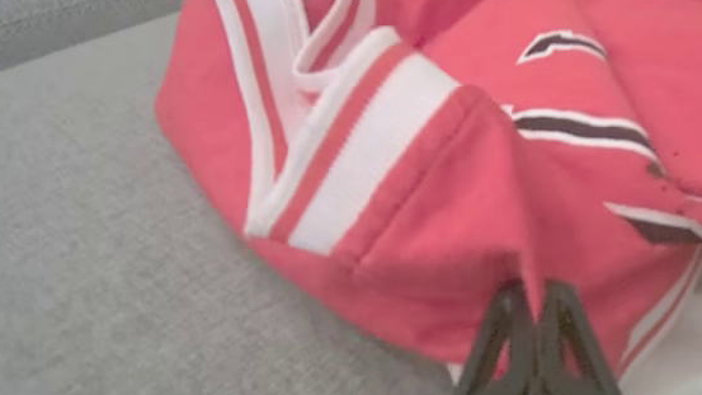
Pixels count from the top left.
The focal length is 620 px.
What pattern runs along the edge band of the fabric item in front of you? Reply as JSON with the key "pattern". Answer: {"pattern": "stripes"}
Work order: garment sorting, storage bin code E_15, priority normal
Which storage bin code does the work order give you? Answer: The storage bin code is E_15.
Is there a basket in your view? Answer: No, there isn't one.
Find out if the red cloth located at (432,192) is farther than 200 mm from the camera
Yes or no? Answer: no
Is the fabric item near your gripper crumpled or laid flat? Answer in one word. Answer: Crumpled
